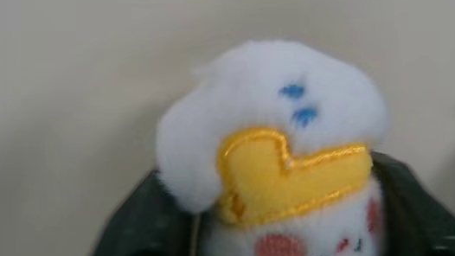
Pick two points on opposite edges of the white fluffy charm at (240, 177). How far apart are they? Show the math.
Real span ≈ 4.9 cm
Opposite edges: (160, 175), (376, 182)
Apparent span = √((376 − 160)² + (182 − 175)²) = 216 px
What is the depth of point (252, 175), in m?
0.068
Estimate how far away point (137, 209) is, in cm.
7.0
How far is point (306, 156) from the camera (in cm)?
7.0
